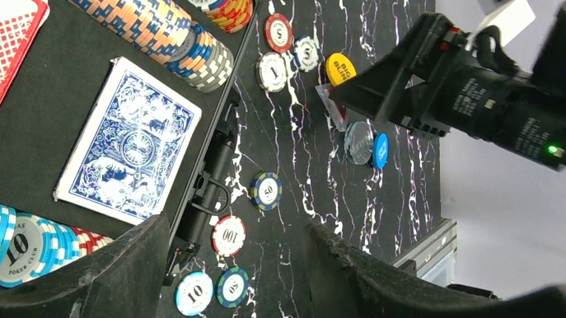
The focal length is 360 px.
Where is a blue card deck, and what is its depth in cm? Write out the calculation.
Position in the image: (119, 172)
Opposite edges: (103, 213), (159, 81)
Apparent span = sqrt((159 - 103)**2 + (213 - 81)**2) = 143 px
Physical span ~ 8.9 cm
Distance from the camera = focal length * physical span / apparent span = 360 * 8.9 / 143 = 22.4 cm
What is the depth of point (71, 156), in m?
0.196
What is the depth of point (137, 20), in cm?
20.6
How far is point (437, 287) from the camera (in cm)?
7.3
